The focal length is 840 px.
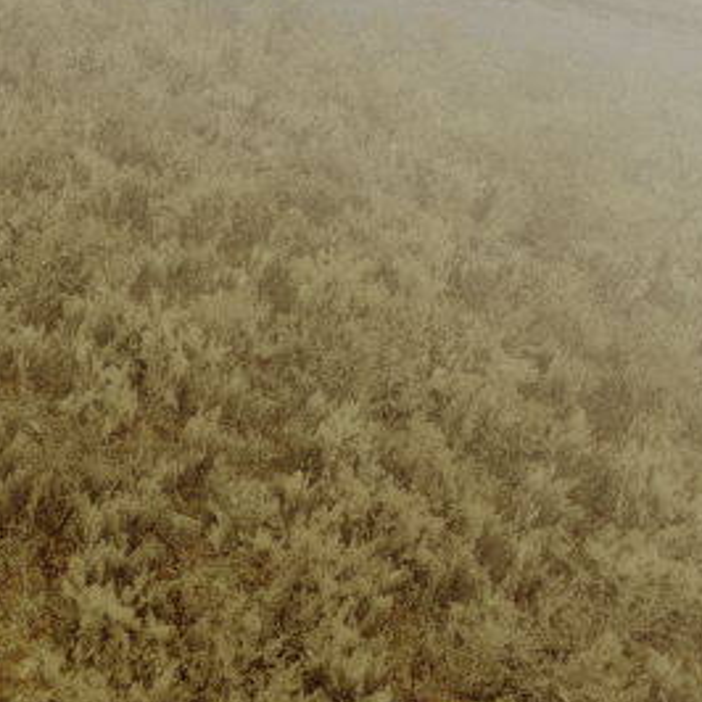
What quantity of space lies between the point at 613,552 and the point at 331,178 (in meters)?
4.00

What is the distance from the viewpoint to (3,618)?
12.3 feet

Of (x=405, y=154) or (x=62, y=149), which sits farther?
(x=405, y=154)

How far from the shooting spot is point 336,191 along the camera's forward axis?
6.91 meters

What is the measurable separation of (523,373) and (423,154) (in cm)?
332

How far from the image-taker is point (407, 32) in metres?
11.5

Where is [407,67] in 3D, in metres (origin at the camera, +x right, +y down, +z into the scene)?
(0.71, -3.62, 10.46)

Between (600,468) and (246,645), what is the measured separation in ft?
9.26

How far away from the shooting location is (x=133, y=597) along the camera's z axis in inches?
146

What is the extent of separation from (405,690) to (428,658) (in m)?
0.18

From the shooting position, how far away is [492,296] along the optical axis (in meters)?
7.28

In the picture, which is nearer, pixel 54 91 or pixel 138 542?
pixel 138 542

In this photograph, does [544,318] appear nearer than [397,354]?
No

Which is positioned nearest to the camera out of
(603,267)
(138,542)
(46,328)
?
(138,542)

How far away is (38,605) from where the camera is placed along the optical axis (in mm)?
3814

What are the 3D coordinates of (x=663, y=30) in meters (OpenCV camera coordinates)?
(5.83, -6.11, 16.08)

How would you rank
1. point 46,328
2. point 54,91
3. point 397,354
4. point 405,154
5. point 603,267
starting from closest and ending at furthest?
point 46,328 < point 397,354 < point 54,91 < point 603,267 < point 405,154

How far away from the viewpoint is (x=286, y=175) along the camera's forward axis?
731cm

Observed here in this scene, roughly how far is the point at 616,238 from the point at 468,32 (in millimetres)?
6181

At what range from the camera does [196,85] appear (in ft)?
25.6

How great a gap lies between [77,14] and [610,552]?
7.23 m

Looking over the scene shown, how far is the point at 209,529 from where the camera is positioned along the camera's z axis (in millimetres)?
4512

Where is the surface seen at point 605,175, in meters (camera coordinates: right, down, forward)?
(2.54, -1.83, 8.83)
